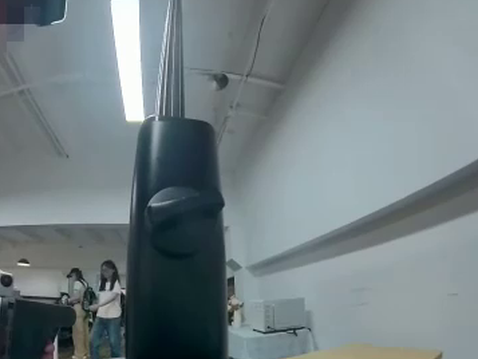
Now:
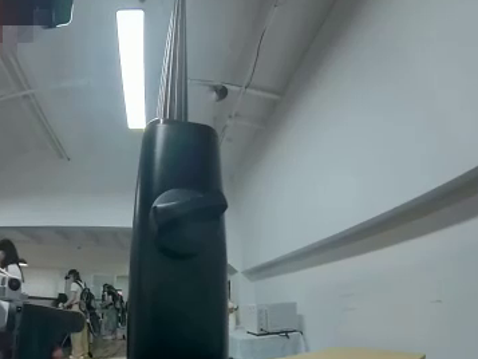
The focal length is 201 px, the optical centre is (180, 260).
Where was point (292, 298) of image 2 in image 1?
[299, 293]
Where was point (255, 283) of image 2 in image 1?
[260, 279]
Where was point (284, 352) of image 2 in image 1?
[292, 351]
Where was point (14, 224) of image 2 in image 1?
[13, 223]
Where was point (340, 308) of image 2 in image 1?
[350, 304]
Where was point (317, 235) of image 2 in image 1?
[325, 227]
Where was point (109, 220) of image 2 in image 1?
[110, 217]
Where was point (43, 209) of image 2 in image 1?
[42, 207]
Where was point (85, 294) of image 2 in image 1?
[88, 293]
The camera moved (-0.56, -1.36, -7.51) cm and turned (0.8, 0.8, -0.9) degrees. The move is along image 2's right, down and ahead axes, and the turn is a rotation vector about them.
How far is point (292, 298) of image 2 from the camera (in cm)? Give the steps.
Same point in image 1: (299, 293)
Lens distortion: too large to triangulate
Depth ≈ 196.1 cm
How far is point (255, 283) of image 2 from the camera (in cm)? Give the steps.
Same point in image 1: (260, 279)
Lens distortion: small
With the camera's turn undone = (260, 279) rotated by (-0.8, -0.8, 0.9) degrees = (257, 283)
Shift in x = 257 - 255 = 2 px, too small to triangulate
Depth ≈ 283.9 cm
